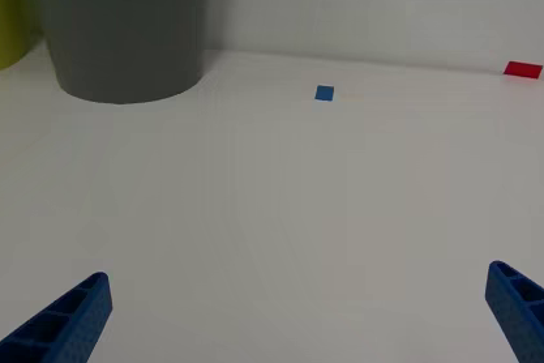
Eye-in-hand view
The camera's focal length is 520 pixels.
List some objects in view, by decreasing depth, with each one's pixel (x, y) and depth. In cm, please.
red square: [514, 68], 65.0 cm
blue square: [324, 93], 57.0 cm

